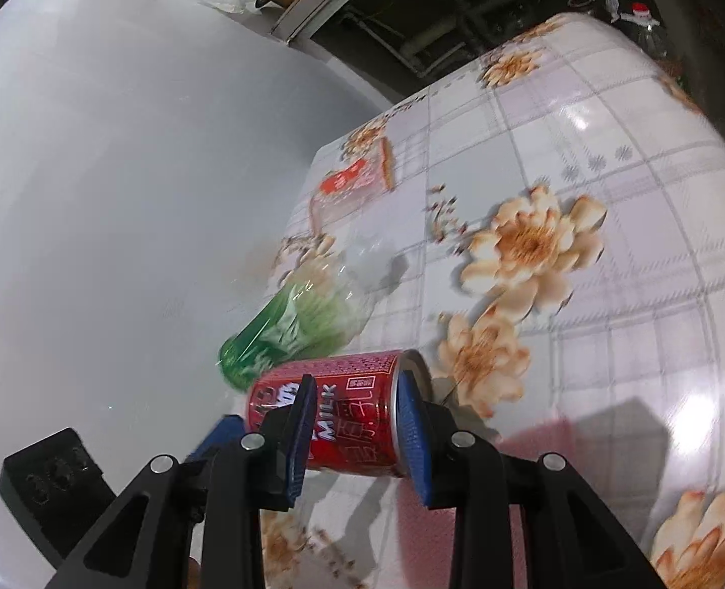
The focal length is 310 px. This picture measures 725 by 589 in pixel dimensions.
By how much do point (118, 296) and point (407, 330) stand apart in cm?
38.5

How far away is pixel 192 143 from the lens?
17.66 inches

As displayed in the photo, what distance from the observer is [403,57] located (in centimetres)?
103.3

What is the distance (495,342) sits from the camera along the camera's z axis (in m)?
0.176

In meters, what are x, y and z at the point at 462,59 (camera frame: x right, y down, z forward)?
(0.417, -0.970, 0.958)

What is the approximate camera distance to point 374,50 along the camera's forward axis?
936 millimetres

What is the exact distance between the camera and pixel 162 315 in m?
0.375

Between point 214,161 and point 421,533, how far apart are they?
23.33 inches

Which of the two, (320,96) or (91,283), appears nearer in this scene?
(91,283)

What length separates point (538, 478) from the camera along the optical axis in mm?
61

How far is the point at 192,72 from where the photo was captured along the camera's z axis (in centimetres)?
46.0

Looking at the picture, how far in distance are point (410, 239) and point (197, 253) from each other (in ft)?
1.097

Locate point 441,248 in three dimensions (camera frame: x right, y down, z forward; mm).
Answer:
(64, -37, 245)

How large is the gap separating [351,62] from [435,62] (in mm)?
462

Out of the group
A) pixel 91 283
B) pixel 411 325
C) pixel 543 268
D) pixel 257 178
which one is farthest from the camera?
pixel 257 178

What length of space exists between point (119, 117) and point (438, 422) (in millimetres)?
626

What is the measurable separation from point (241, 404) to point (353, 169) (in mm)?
344

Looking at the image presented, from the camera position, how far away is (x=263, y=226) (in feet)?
1.719

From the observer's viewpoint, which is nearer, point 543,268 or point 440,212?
point 543,268

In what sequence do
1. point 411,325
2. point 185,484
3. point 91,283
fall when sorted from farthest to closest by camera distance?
1. point 91,283
2. point 411,325
3. point 185,484

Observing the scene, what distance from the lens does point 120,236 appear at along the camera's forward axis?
34.6 cm

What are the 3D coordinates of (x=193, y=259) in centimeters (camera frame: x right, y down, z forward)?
(-25.8, -5.6, 42.4)

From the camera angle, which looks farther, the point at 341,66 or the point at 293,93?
the point at 341,66
